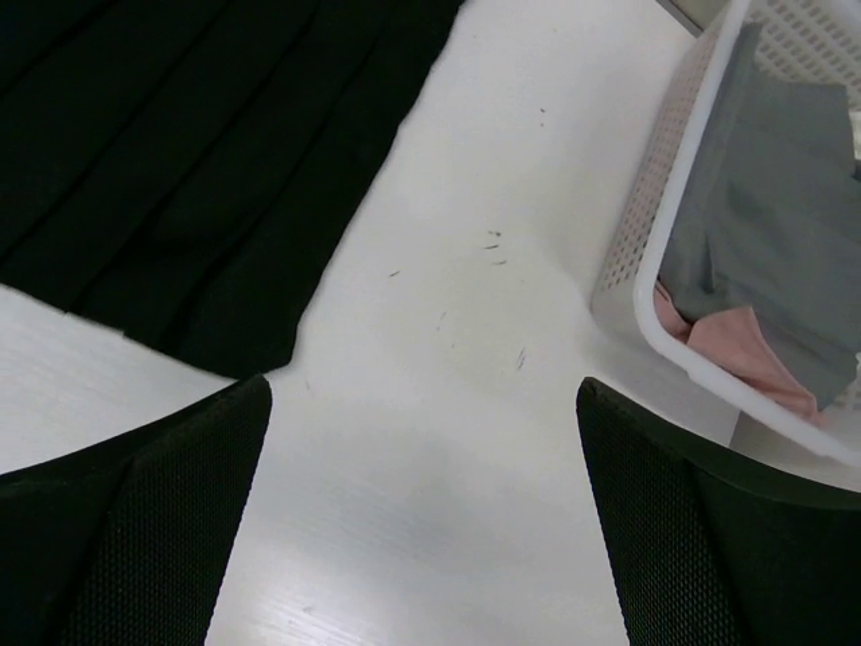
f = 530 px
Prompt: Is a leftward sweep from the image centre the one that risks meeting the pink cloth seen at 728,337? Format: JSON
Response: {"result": "no"}

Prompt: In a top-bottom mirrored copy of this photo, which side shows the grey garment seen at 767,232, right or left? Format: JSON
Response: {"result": "right"}

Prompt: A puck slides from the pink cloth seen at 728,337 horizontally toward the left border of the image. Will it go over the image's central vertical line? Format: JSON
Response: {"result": "yes"}

